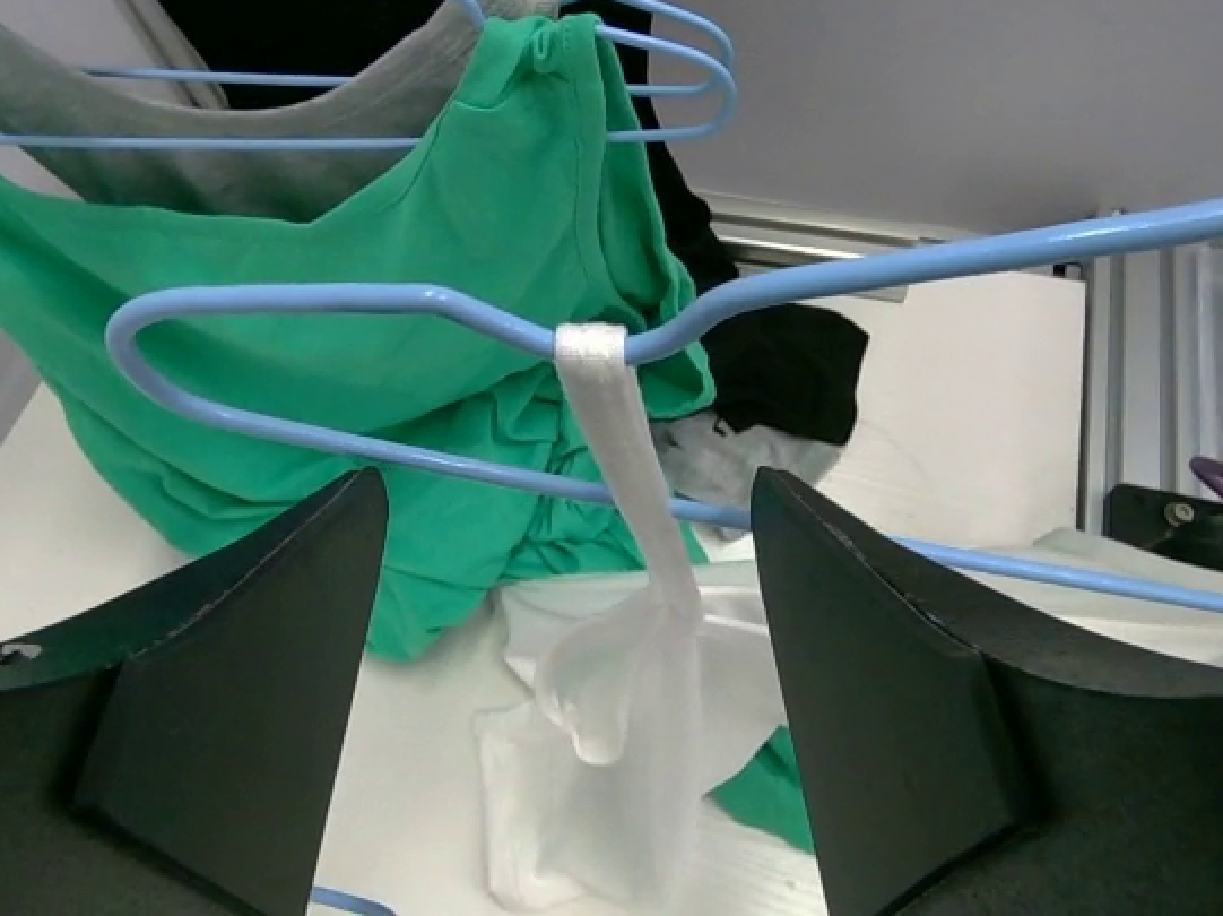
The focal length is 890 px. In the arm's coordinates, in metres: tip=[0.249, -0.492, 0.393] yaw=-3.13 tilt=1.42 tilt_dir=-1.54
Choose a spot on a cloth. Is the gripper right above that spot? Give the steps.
Cloth: pixel (44, 265)
Where the gripper would land: (672, 773)
Gap right in the image ≈ -0.244 m
Gap up in the image ≈ 0.172 m
Image right, in the arm's axes = (cos(yaw), sin(yaw)) = (cos(-3.13), sin(-3.13)) = (-1.000, -0.012)
Image up, in the arm's axes = (-sin(yaw), cos(yaw)) = (0.012, -1.000)
Move = gap right × image right + gap up × image up = -0.244 × (-1.000, -0.012) + 0.172 × (0.012, -1.000) = (0.246, -0.169) m
Goal = tip + move = (0.249, -0.492) + (0.246, -0.169) = (0.495, -0.661) m
Length of the move = √(0.246² + (-0.169)²) = 0.298 m
Lined up (within 0.02 m)? 0.298 ≥ 0.02, so no
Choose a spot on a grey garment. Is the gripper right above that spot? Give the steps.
Grey garment: pixel (19, 89)
Where the gripper would land: (672, 773)
Gap right in the image ≈ -0.223 m
Gap up in the image ≈ 0.208 m
Image right, in the arm's axes = (cos(yaw), sin(yaw)) = (cos(-3.13), sin(-3.13)) = (-1.000, -0.012)
Image up, in the arm's axes = (-sin(yaw), cos(yaw)) = (0.012, -1.000)
Move = gap right × image right + gap up × image up = -0.223 × (-1.000, -0.012) + 0.208 × (0.012, -1.000) = (0.225, -0.205) m
Goal = tip + move = (0.249, -0.492) + (0.225, -0.205) = (0.474, -0.697) m
Length of the move = √(0.225² + (-0.205)²) = 0.304 m
Lined up (within 0.02 m)? 0.304 ≥ 0.02, so no
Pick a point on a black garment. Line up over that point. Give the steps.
Black garment: pixel (265, 1)
Where the gripper would land: (672, 773)
Gap right in the image ≈ -0.162 m
Gap up in the image ≈ 0.309 m
Image right, in the arm's axes = (cos(yaw), sin(yaw)) = (cos(-3.13), sin(-3.13)) = (-1.000, -0.012)
Image up, in the arm's axes = (-sin(yaw), cos(yaw)) = (0.012, -1.000)
Move = gap right × image right + gap up × image up = -0.162 × (-1.000, -0.012) + 0.309 × (0.012, -1.000) = (0.166, -0.307) m
Goal = tip + move = (0.249, -0.492) + (0.166, -0.307) = (0.415, -0.799) m
Length of the move = √(0.166² + (-0.307)²) = 0.349 m
Lined up already (within 0.02 m)? 0.349 ≥ 0.02, so no
